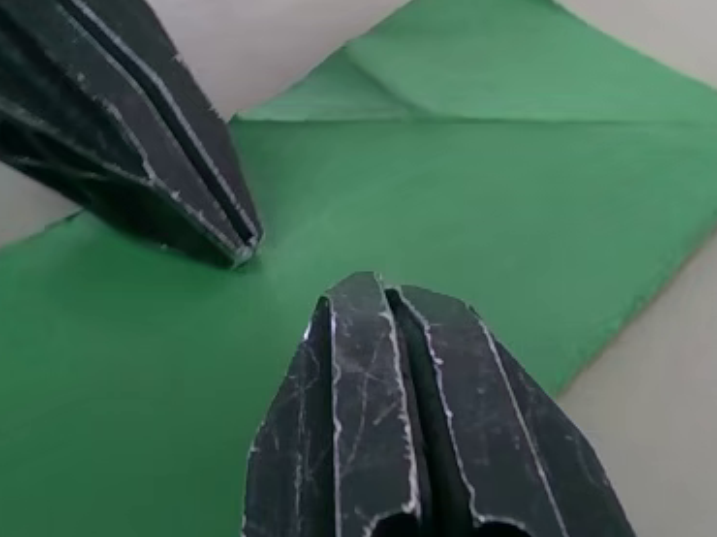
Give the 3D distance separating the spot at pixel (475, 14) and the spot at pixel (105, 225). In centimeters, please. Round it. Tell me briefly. Roughly 10 centimeters.
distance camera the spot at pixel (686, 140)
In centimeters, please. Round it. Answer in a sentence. The spot at pixel (686, 140) sits about 15 centimeters away.
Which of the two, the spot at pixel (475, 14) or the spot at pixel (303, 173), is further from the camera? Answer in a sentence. It would be the spot at pixel (475, 14).
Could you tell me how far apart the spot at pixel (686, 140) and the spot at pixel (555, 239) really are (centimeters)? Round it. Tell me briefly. Looks like 4 centimeters.
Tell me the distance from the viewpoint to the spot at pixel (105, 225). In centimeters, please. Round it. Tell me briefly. 13 centimeters or so.
